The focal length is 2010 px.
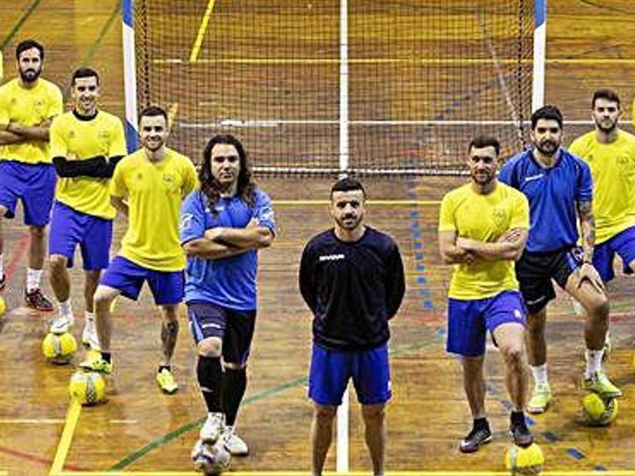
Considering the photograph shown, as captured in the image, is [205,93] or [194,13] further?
[194,13]

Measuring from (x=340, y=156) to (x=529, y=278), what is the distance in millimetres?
6936

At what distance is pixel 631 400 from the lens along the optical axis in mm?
14558

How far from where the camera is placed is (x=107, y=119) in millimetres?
14906

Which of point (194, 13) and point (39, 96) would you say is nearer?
point (39, 96)

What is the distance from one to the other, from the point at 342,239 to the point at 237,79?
11.5 m

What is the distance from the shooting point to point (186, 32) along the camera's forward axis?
85.6 ft

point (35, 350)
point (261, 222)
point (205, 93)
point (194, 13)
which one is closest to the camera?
point (261, 222)

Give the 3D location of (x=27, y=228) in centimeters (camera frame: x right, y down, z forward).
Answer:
(-267, -9, 1853)

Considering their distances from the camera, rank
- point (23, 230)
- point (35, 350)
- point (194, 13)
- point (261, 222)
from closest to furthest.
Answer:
point (261, 222) < point (35, 350) < point (23, 230) < point (194, 13)

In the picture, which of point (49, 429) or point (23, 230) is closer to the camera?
point (49, 429)

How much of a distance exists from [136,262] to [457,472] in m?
2.71

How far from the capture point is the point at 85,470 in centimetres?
1346

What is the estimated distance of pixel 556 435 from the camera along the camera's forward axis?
1399 centimetres

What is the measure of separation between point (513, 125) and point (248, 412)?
8.03 m

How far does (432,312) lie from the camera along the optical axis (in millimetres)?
16430

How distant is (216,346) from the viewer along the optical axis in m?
13.2

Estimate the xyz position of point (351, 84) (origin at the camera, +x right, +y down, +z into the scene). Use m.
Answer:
(0.40, -1.79, 23.47)

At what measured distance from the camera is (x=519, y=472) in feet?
43.8

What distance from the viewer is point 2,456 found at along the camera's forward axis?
13.7 meters

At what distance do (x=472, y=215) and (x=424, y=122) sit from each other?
8.81 m

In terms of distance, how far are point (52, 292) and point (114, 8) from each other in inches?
458

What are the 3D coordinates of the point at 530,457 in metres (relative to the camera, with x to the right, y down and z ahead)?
(1.41, 1.45, 13.29)
